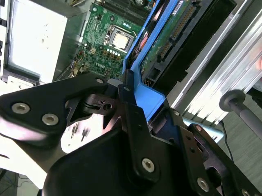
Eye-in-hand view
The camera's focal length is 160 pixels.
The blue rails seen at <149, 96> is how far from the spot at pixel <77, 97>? approx. 58 millimeters
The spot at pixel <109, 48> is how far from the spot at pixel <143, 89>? approx. 314 millimeters
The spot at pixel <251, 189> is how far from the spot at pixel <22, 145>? approx. 110 millimeters
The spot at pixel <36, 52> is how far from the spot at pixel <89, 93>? approx. 233 millimeters
